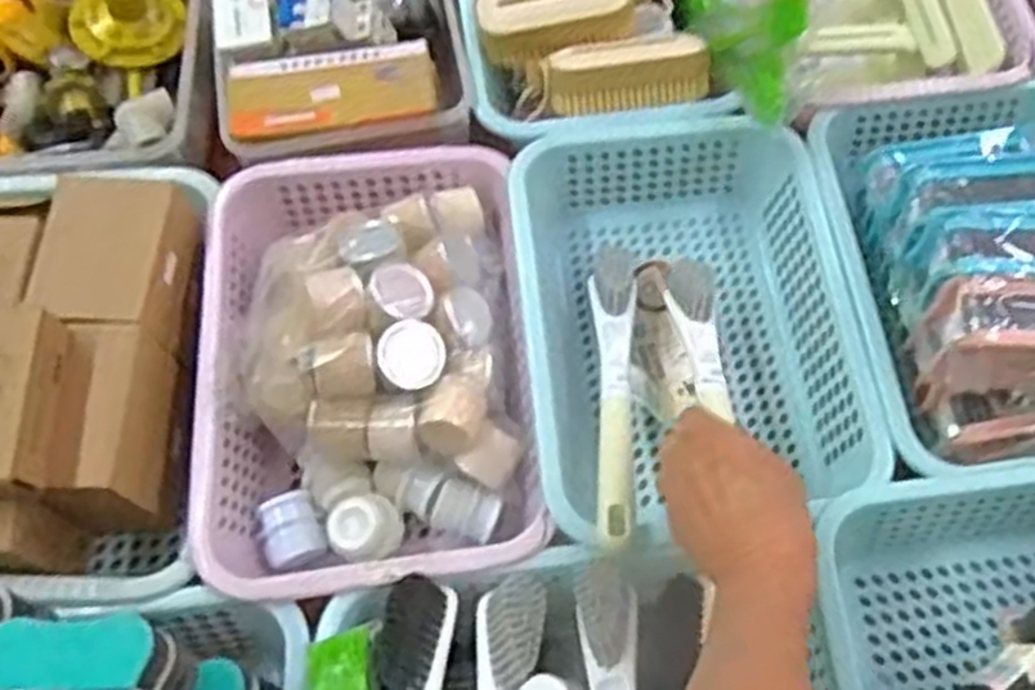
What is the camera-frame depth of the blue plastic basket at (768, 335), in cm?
71.0
